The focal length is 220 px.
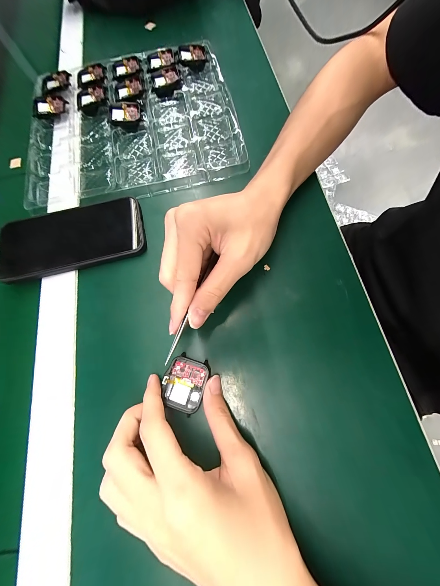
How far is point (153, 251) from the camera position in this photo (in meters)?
0.25

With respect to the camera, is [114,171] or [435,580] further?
[114,171]

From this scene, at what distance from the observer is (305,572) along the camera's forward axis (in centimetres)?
12.9

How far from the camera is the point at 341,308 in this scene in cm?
22.0

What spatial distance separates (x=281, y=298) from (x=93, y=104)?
1.262 ft

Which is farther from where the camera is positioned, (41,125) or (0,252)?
(41,125)

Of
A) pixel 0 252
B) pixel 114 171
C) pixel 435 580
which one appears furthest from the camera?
pixel 114 171

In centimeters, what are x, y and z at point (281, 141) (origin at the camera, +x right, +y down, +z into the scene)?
(6.6, -16.2, 23.5)

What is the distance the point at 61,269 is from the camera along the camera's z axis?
24.0 cm

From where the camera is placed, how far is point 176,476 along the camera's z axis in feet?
0.43

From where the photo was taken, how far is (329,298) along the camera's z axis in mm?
224

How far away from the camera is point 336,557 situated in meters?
0.15

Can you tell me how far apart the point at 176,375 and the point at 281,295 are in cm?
13.0

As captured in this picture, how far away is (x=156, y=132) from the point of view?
1.007ft

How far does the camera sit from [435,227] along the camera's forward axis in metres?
0.27

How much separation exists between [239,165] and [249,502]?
32.0 centimetres

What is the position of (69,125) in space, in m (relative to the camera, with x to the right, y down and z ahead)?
(-0.222, -0.246, 0.321)

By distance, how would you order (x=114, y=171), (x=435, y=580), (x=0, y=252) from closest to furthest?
1. (x=435, y=580)
2. (x=0, y=252)
3. (x=114, y=171)

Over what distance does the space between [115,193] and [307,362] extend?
0.945 ft

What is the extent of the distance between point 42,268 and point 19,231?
5.8cm

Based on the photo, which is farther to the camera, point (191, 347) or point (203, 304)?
point (191, 347)

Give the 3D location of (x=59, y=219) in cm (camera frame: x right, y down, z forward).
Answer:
(-18.7, -8.5, 25.4)

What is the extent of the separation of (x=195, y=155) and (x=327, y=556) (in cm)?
40.6
